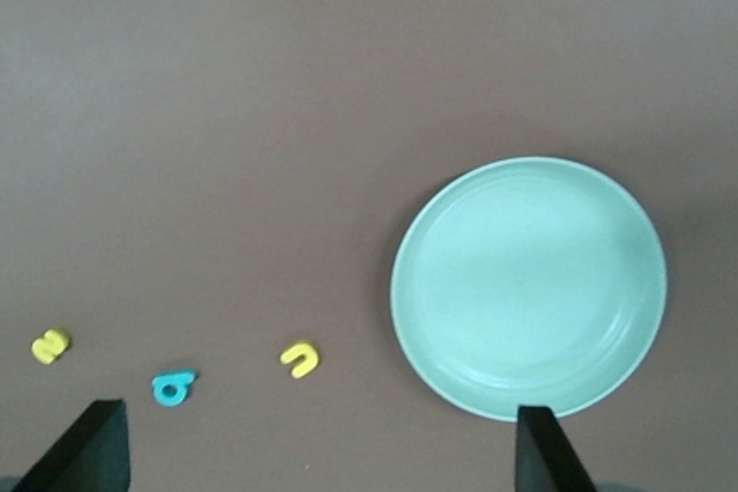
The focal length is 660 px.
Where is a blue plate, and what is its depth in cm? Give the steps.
Position in the image: (528, 287)
Edge pixels: (392, 288), (665, 288)
Size in the image = 665 - 392 = 273 px
Real size: about 19.7 cm
Distance = focal length * real size / size in the image = 660 * 19.7 / 273 = 47.6 cm
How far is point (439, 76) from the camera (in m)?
0.48
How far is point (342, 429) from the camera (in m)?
0.52
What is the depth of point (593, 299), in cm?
49.5
